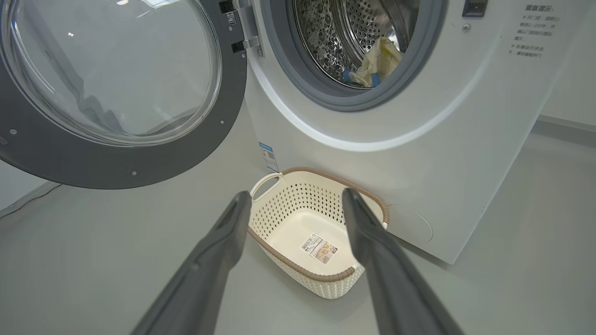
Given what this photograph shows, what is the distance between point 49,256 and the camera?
0.690 meters

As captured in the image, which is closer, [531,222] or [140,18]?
[140,18]

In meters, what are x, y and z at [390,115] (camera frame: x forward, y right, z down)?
(0.374, 0.158, -0.082)

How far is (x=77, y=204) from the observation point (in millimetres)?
877

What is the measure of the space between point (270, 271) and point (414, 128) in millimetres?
425

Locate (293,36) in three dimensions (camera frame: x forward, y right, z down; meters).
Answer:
(0.466, -0.003, -0.265)

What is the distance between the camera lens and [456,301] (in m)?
0.417

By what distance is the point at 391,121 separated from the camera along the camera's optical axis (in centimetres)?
37.8

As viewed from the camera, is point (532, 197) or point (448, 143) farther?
point (532, 197)

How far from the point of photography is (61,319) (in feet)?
1.707

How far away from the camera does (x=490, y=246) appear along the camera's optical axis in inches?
19.07

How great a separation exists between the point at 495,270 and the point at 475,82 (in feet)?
1.360

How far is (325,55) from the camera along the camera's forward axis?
1.716 feet

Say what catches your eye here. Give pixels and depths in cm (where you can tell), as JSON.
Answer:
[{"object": "door", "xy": [70, 158]}, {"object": "basket", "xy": [289, 209], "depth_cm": 62.7}]

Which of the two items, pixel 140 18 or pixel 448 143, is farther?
pixel 140 18

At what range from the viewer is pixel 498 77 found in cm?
23.5

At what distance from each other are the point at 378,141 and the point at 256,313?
417 millimetres

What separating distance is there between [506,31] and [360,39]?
0.421 meters
